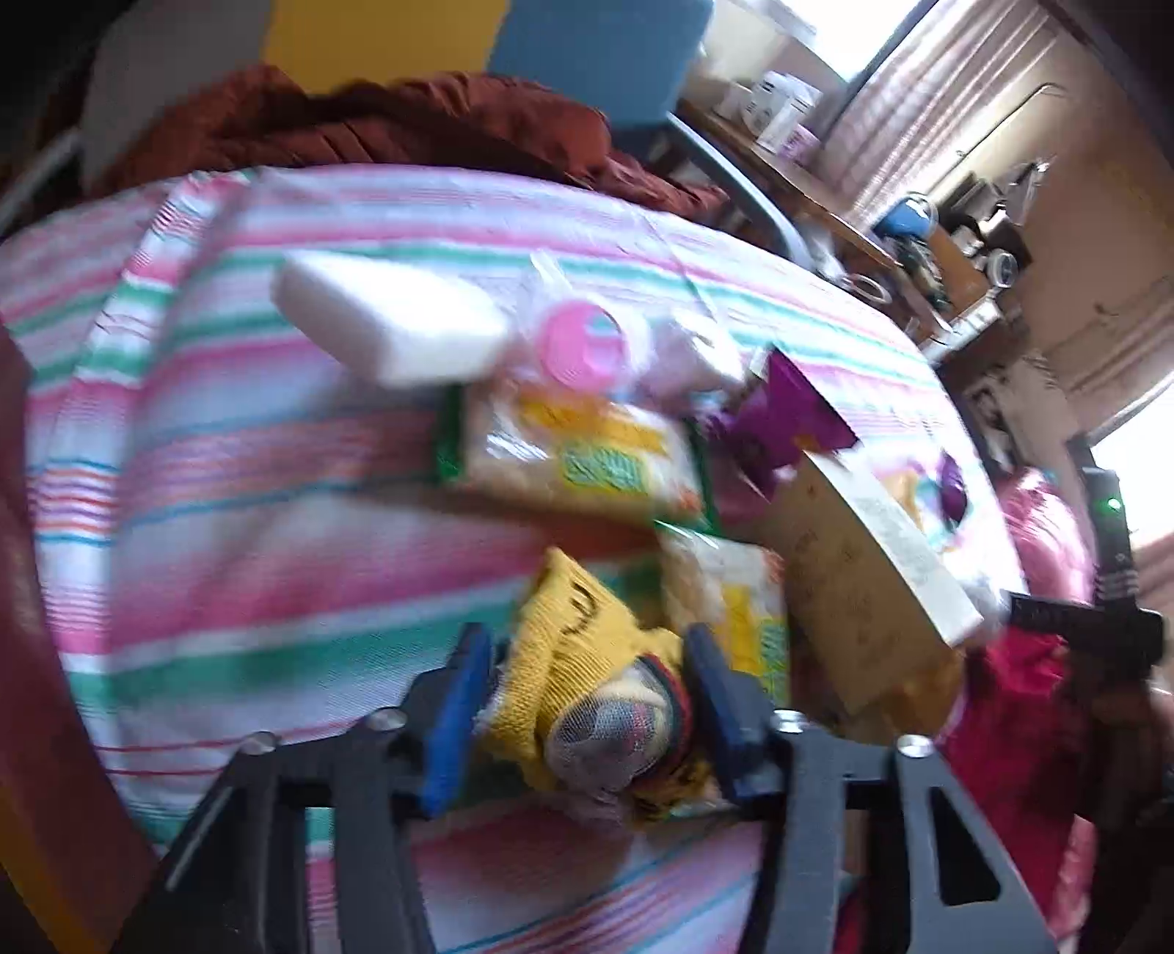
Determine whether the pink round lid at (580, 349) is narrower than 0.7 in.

no

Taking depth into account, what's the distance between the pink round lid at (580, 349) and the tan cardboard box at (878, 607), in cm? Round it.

14

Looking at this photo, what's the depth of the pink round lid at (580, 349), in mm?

146

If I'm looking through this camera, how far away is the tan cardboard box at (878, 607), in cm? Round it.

14

